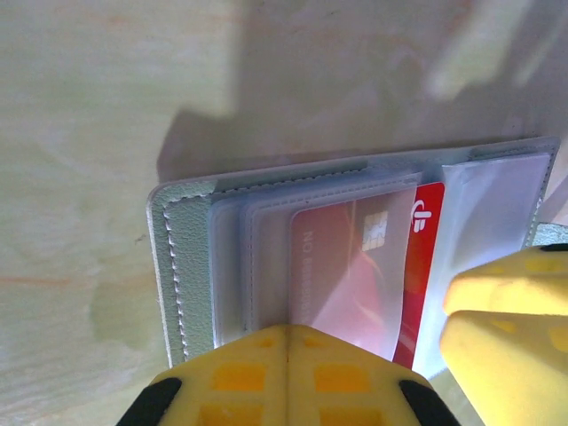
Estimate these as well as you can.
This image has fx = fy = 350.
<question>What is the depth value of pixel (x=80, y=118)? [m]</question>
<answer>0.062</answer>
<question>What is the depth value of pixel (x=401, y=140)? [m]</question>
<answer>0.103</answer>
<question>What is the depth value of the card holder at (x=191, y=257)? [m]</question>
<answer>0.079</answer>
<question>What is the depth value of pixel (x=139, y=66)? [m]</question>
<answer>0.064</answer>
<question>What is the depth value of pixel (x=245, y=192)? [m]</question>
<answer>0.080</answer>
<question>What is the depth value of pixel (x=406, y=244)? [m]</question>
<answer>0.106</answer>
